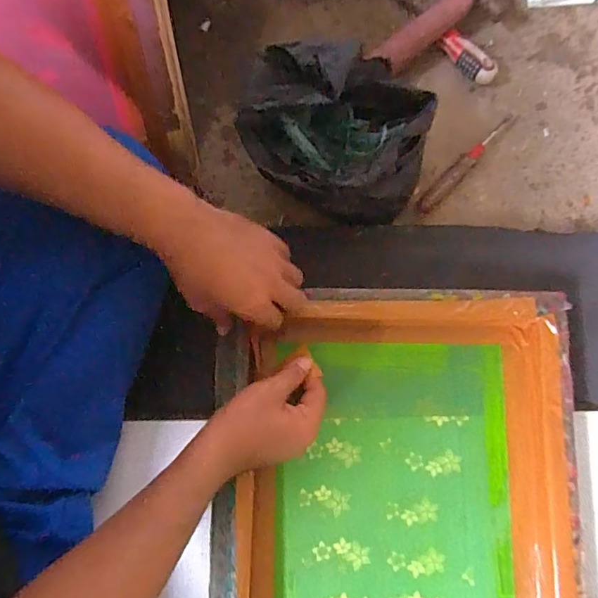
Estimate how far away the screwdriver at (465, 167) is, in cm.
56.1
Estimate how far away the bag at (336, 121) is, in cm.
48.7
